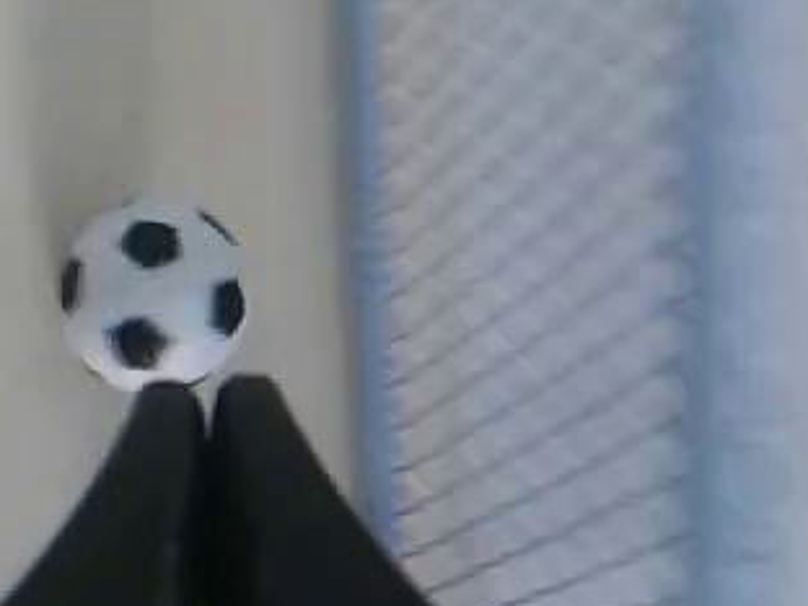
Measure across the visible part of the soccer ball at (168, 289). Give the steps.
True size ≈ 2.9 cm
Endpoints: (64, 305), (238, 280)
Size in the image = √((238 - 64)² + (305 - 280)²) = 176 px
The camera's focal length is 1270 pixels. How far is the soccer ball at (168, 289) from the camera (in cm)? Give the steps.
Depth = focal length × true size / size in the image = 1270 × 2.9 / 176 = 20.9 cm
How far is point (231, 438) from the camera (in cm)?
10.2
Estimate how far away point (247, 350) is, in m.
0.259
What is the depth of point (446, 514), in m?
0.294
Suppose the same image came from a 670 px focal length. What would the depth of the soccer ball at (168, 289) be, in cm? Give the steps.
Depth = focal length × true size / size in the image = 670 × 2.9 / 176 = 11.0 cm
